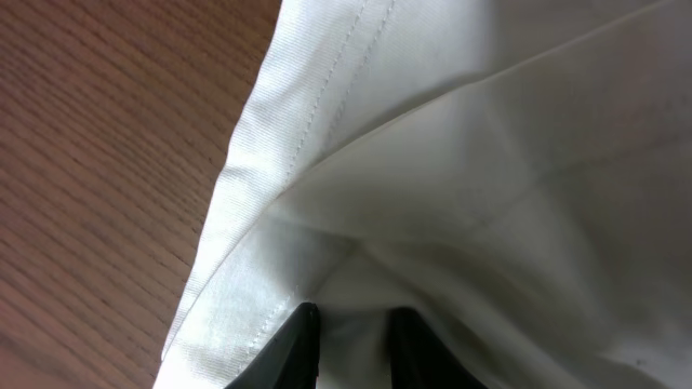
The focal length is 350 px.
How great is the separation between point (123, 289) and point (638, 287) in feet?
0.484

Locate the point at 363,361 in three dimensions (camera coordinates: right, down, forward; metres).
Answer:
(0.004, 0.047, 0.099)

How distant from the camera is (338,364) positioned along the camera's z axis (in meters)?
0.100

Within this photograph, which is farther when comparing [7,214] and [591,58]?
[7,214]

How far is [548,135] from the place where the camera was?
85 mm

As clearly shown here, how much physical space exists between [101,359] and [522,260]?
0.138 meters

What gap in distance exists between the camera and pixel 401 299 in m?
0.095

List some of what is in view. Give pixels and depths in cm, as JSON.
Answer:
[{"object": "white cloth", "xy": [488, 162], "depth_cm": 8.7}]

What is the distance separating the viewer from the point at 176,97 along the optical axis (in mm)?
95

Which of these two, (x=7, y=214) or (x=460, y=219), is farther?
(x=7, y=214)

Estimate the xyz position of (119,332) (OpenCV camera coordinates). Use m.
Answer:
(-0.076, 0.045, 0.115)

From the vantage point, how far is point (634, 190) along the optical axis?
0.085 meters

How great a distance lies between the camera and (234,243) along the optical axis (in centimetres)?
10.2

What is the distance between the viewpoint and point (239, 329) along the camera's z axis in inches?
4.15

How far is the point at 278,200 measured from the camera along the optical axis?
0.096 meters

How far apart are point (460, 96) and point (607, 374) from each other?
83mm

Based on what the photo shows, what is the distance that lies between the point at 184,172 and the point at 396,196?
0.197 feet
